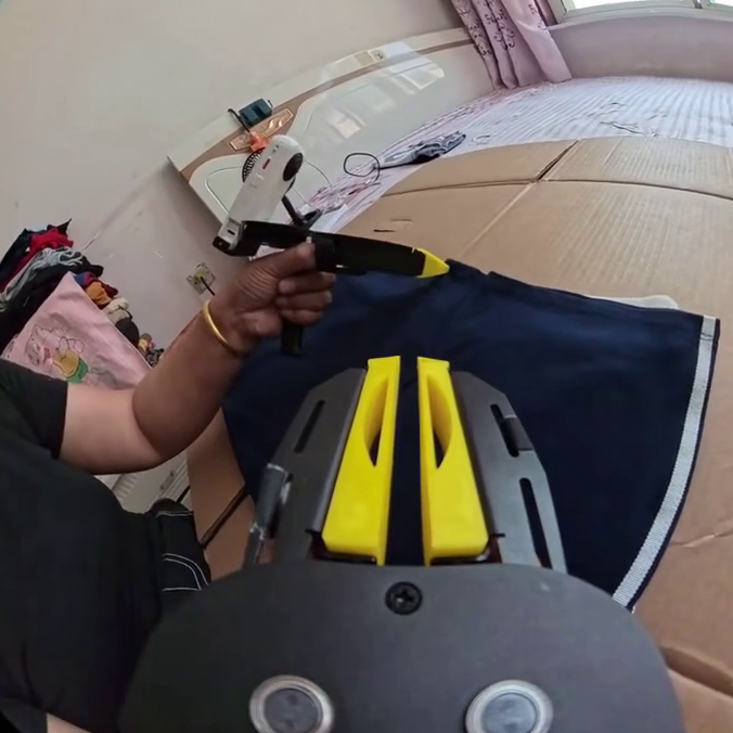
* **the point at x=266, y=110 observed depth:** 193 cm
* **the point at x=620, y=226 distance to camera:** 46 cm
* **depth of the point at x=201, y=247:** 229 cm
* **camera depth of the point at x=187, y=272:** 232 cm
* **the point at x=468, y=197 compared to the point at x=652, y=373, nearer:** the point at x=652, y=373
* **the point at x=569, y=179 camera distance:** 67 cm
